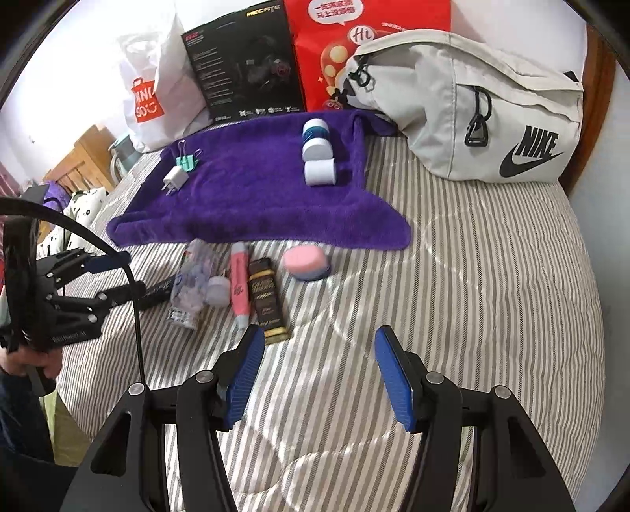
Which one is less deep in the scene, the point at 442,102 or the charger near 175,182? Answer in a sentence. The nearer to the camera, of the point at 442,102 and the charger near 175,182, is the point at 442,102.
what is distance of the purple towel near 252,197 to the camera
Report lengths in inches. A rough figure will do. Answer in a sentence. The purple towel near 252,197 is at a depth of 11 inches.
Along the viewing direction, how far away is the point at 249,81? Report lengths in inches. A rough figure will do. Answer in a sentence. From the viewpoint of this photo, the point at 249,81 is 13 inches away.
